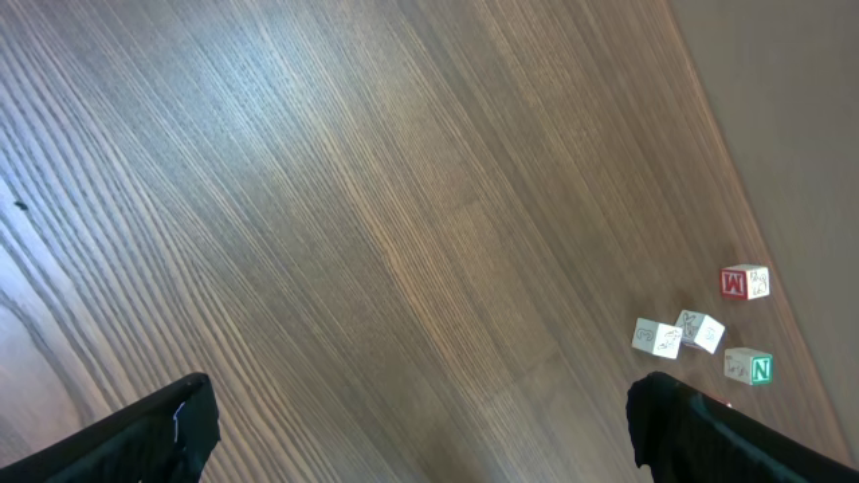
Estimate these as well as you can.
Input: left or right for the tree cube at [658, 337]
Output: right
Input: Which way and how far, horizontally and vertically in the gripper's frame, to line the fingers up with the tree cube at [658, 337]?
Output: right: 21 centimeters and down: 19 centimeters
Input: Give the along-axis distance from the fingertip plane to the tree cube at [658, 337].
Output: about 26 centimeters
